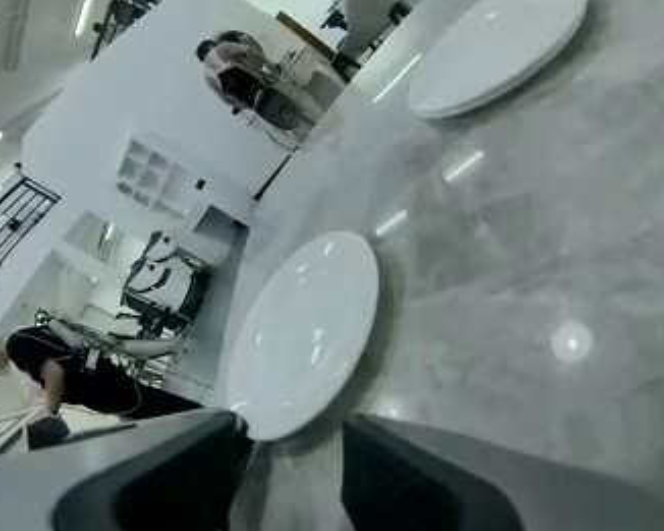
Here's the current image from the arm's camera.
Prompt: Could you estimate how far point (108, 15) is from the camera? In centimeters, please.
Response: 325.1 cm or so.

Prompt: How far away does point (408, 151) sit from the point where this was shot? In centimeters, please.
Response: Depth: 22.4 cm.

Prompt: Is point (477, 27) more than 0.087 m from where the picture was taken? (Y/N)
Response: Y

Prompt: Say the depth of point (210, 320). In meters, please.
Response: Close to 3.079 m.

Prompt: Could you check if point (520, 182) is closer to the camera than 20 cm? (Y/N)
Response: Y

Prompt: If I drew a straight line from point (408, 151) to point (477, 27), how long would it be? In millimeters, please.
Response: About 127 mm.

